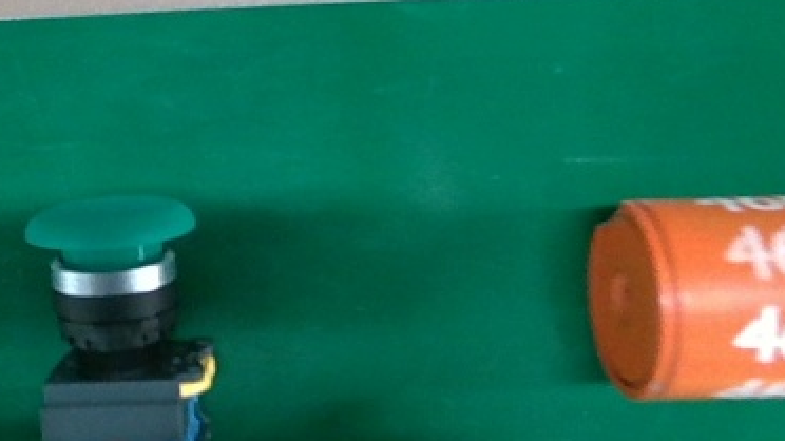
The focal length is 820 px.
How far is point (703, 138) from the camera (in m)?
0.197
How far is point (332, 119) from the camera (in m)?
0.199
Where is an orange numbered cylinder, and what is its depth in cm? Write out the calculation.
Pixel: (779, 296)
Opposite edges: (765, 196), (770, 395)
Size in the image = sqrt((770 - 765)**2 + (395 - 196)**2) = 199 px
Real size ~ 4.3 cm
Distance = focal length * real size / size in the image = 820 * 4.3 / 199 = 17.7 cm
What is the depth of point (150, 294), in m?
0.180
